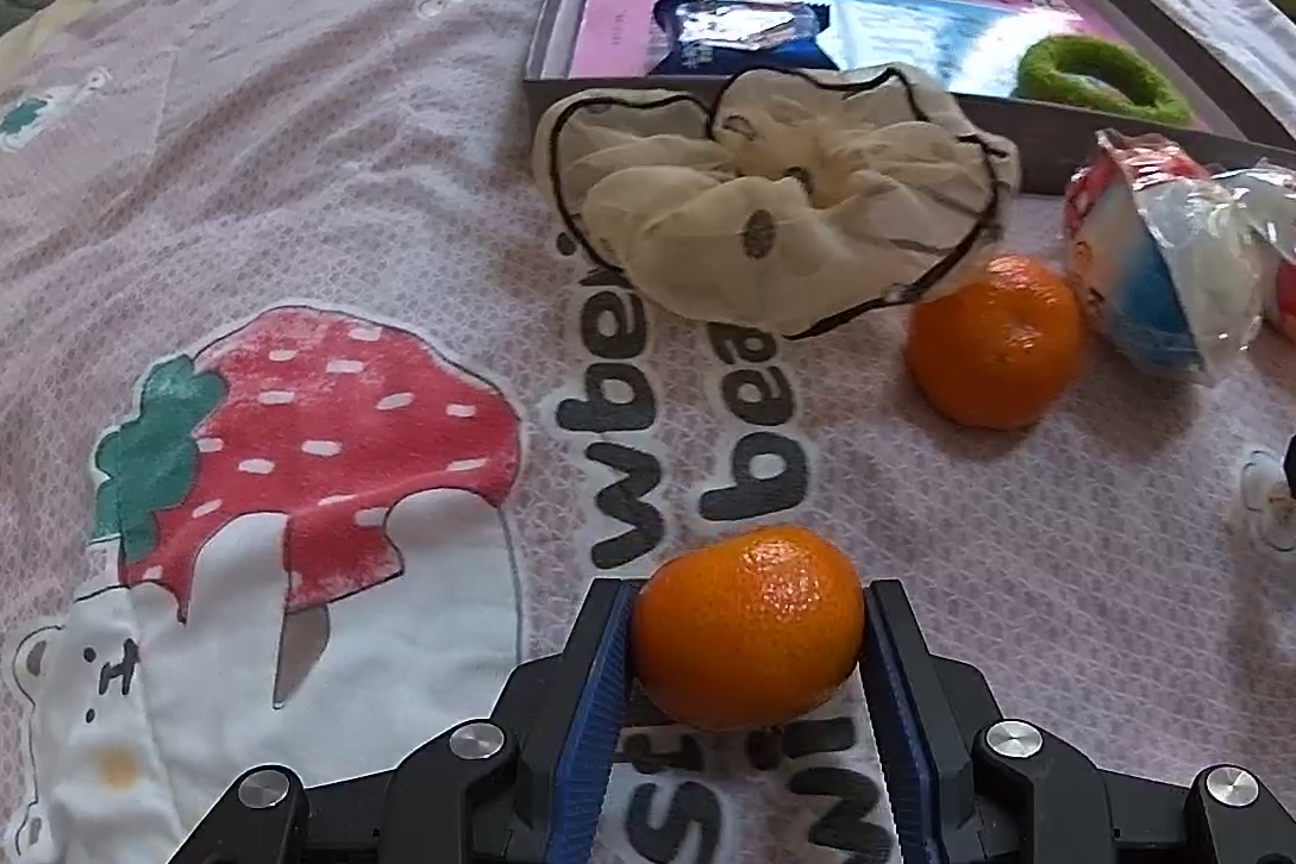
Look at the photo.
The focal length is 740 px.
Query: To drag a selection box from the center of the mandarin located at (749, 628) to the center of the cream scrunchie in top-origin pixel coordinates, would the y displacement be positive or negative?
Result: negative
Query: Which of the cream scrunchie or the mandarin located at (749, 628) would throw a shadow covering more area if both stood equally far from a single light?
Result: the cream scrunchie
